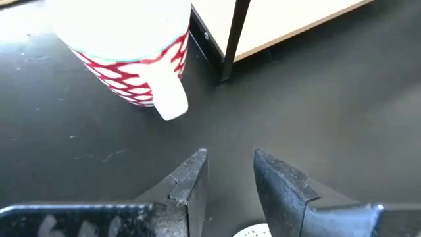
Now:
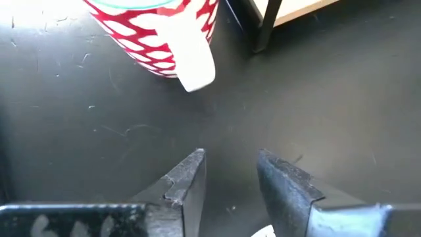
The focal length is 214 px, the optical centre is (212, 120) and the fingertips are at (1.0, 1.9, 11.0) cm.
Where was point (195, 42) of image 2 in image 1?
[170, 80]
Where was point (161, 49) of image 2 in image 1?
[142, 86]
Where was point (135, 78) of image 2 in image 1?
[116, 109]
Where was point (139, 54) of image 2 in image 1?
[121, 90]
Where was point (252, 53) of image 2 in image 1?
[218, 82]
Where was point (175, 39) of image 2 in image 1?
[154, 80]
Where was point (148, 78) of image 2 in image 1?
[127, 109]
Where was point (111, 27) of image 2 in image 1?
[100, 71]
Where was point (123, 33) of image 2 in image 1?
[110, 76]
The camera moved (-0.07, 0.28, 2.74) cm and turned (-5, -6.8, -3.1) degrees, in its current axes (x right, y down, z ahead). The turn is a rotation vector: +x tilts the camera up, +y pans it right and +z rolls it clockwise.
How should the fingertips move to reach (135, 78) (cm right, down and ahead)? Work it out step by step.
Match in image 1: (116, 109)
Lens distortion: small, but the shift is too small to rely on once the turn is undone
Depth ≈ 19.7 cm
Right of the camera = (x − centre x) × depth ÷ focal length = (135 − 212) × 19.7 ÷ 214 = -7.1 cm
Down from the camera = (y − centre y) × depth ÷ focal length = (78 − 120) × 19.7 ÷ 214 = -3.9 cm
From the fingertips = (right, down, depth) − fingertips = (-7.1, -3.9, 19.7) − (1.0, 1.9, 11.0) = (-8.1, -5.8, 8.7) cm
Between the fingers? no
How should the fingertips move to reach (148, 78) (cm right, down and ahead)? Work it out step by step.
Match in image 1: (127, 109)
Lens distortion: small
Without the rotation = (127, 109) rotated by (5, 6.8, 3.1) degrees = (156, 87)
Disparity in y = 87 − 78 = 9 px, too small to triangulate
Depth ≈ 19.7 cm
Right of the camera = (x − centre x) × depth ÷ focal length = (148 − 212) × 19.7 ÷ 214 = -5.9 cm
Down from the camera = (y − centre y) × depth ÷ focal length = (78 − 120) × 19.7 ÷ 214 = -3.9 cm
From the fingertips = (right, down, depth) − fingertips = (-5.9, -3.9, 19.7) − (1.0, 1.9, 11.0) = (-6.9, -5.8, 8.7) cm
Between the fingers? no
